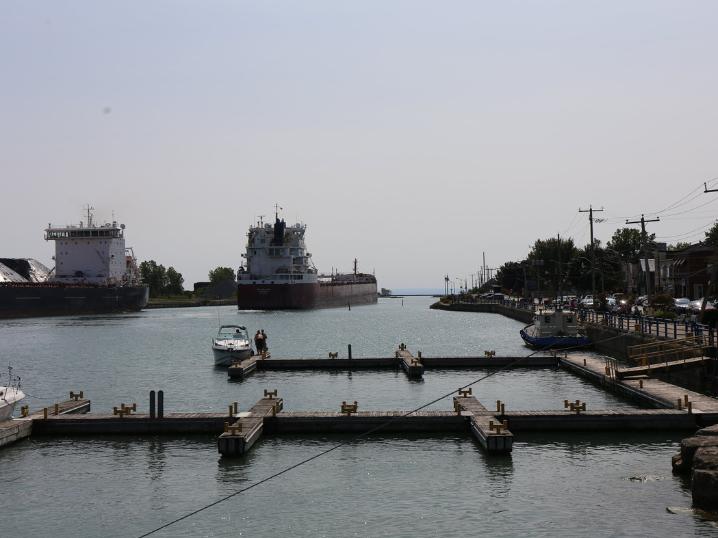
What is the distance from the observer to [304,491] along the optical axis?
16.9 m

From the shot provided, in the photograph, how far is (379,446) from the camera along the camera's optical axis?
69.2ft

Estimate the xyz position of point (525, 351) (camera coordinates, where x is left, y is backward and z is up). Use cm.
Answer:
(-1276, -4972, -631)

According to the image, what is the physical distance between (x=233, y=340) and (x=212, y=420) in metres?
20.1

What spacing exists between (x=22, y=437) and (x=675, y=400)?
23337 mm

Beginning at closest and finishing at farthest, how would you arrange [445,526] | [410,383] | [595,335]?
[445,526] → [410,383] → [595,335]

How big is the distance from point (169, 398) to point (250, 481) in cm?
1488

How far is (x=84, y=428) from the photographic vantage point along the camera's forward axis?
75.4 feet

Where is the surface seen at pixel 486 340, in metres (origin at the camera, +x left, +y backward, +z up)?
(-12.58, -63.69, -7.01)

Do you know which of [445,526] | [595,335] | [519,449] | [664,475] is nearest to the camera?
[445,526]

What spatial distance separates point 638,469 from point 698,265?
70898mm

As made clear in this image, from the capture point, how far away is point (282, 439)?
2195cm

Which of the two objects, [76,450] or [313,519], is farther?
[76,450]

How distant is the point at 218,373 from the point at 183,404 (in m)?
10.1

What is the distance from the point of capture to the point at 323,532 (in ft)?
46.2

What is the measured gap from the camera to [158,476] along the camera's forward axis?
1830cm

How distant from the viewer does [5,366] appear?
45508 mm

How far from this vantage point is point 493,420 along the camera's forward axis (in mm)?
20988

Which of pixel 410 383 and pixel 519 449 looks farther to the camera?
pixel 410 383

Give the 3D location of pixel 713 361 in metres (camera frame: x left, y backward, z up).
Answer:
(-14.31, -26.16, -3.76)

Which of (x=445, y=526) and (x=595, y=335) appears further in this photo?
(x=595, y=335)

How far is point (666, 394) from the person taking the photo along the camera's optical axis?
2572 cm

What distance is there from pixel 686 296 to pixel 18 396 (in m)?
76.8
